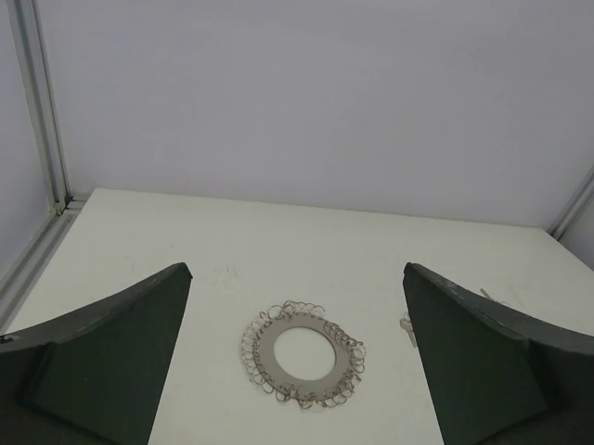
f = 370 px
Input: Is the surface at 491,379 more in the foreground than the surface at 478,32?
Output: yes
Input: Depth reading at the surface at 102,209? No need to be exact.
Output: It's about 669 mm away.
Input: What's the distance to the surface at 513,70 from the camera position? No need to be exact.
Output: Looks like 697 mm.
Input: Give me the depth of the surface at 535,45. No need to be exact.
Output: I'd estimate 674 mm.
